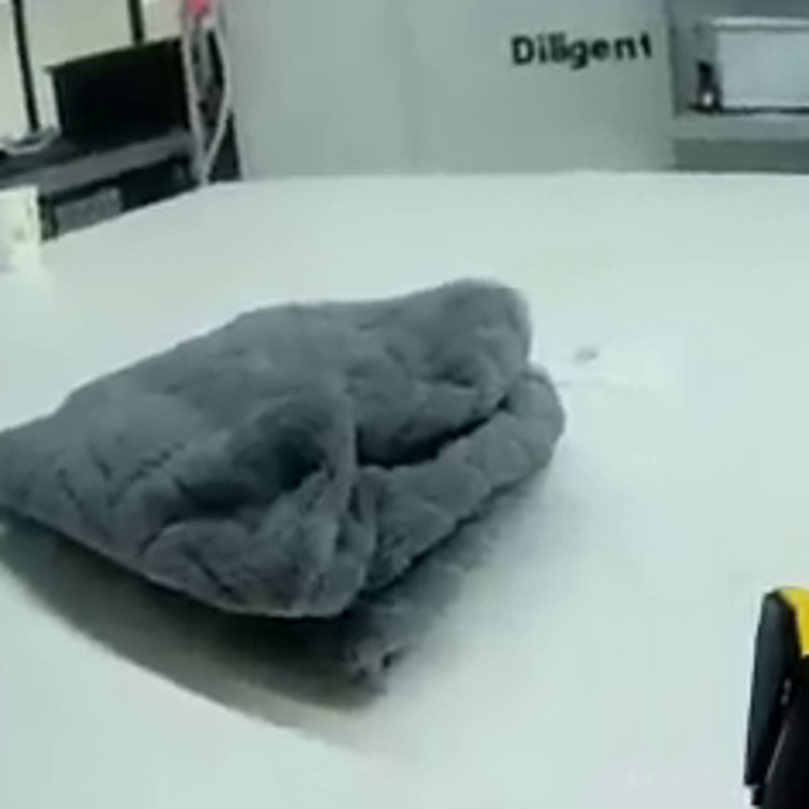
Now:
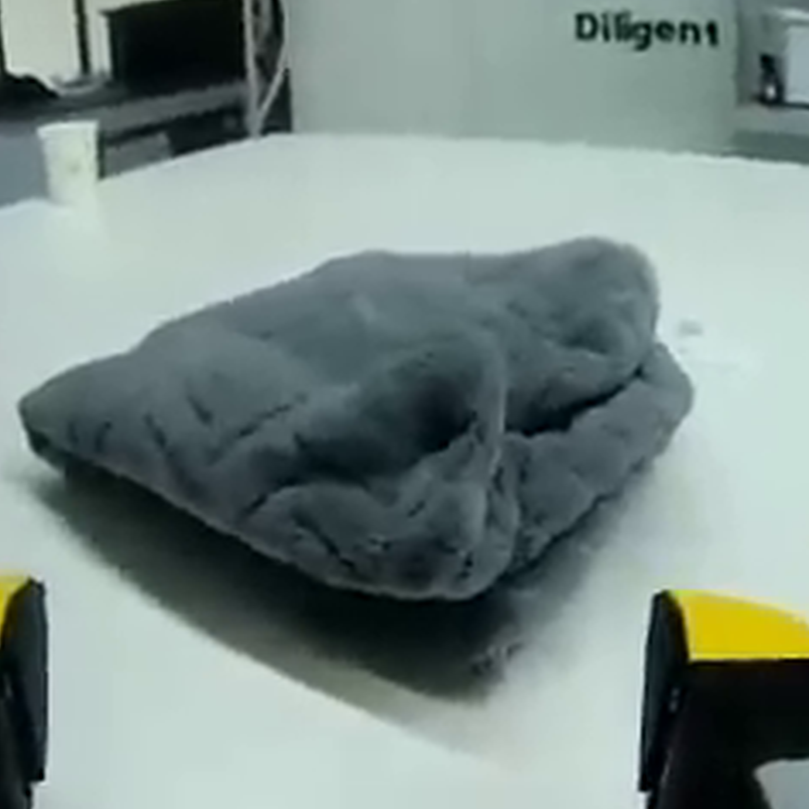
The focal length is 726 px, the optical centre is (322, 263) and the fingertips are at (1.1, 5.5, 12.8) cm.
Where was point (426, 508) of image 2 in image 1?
[282, 537]
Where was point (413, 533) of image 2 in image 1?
[274, 559]
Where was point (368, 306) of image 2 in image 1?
[262, 358]
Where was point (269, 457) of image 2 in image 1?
[157, 500]
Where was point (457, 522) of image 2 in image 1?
[307, 549]
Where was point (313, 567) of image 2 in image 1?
[202, 593]
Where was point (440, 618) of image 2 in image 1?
[315, 634]
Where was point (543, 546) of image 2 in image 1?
[405, 566]
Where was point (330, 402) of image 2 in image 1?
[211, 448]
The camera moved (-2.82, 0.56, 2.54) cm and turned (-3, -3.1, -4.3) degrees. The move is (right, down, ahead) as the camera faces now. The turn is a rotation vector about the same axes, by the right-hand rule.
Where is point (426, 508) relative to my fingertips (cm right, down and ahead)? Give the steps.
In image 1: (282, 537)
Lens distortion: small
Corrected for the turn = (282, 537) rotated by (3, 3.1, 4.3) degrees = (303, 492)
Parallax in x = 303 - 426 = -123 px
Pixels from centre = 303 - 322 = -19 px
Depth = (focal length · move right - pixels from centre · move ahead) / parallax = (726 · (-2.82) - (-19) · 2.54) / (-123) = (-2047.32 - (-48.26)) / (-123) = -1999.06 / (-123) = 16.3 cm
Right of the camera ≈ 2.4 cm
Down from the camera ≈ 5.8 cm
Offset = (right, down, depth) - fingertips = (2.4, 5.8, 16.3) - (1.1, 5.5, 12.8) = (1.3, 0.3, 3.5) cm
Between the fingers? no
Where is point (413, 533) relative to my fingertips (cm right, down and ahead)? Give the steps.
In image 1: (274, 559)
Lens distortion: too large to triangulate
Estimated depth ≈ 15.2 cm
Right of the camera ≈ 2.0 cm
Down from the camera ≈ 6.0 cm
Offset = (right, down, depth) - fingertips = (2.0, 6.0, 15.2) - (1.1, 5.5, 12.8) = (0.9, 0.5, 2.4) cm
Between the fingers? no
